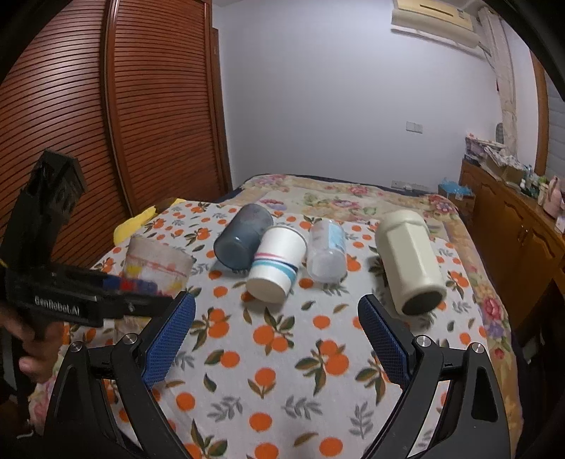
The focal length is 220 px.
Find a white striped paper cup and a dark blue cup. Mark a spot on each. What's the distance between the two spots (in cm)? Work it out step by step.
White striped paper cup: at (277, 265), depth ≈ 25.5 cm
Dark blue cup: at (244, 240), depth ≈ 30.2 cm
Difference in the image plane ≈ 5.4 cm
Depth difference = 30.2 − 25.5 = 4.7 cm
Total distance = √(difference in the image plane² + depth difference²) = √(5.4² + 4.7²) = 7.2 cm
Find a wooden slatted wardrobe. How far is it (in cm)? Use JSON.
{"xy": [105, 123], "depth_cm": 57.2}
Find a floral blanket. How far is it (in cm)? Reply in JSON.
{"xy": [336, 201], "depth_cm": 116.5}
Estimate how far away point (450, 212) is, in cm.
95.7
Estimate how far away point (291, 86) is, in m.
1.765
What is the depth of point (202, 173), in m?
1.219
